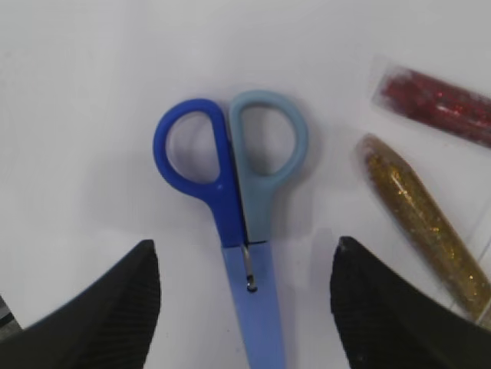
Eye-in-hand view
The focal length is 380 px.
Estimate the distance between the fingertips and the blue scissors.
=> That's about 2.1 cm.
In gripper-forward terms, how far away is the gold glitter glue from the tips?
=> Estimated 0.8 cm.
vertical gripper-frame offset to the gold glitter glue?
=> The gold glitter glue is 0.4 cm up.
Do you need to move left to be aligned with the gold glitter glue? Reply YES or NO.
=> NO.
